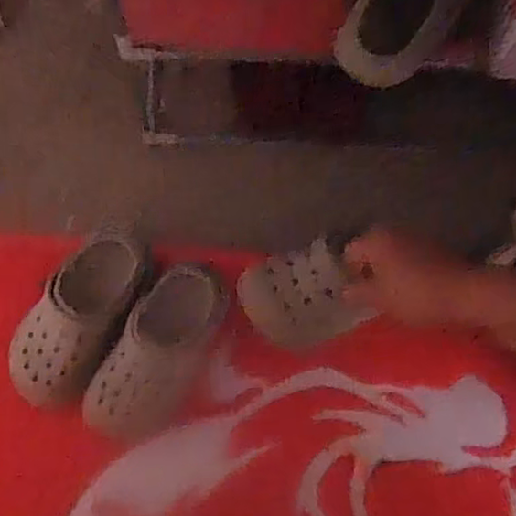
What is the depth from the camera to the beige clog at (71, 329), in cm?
62.1
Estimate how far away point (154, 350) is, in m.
0.583
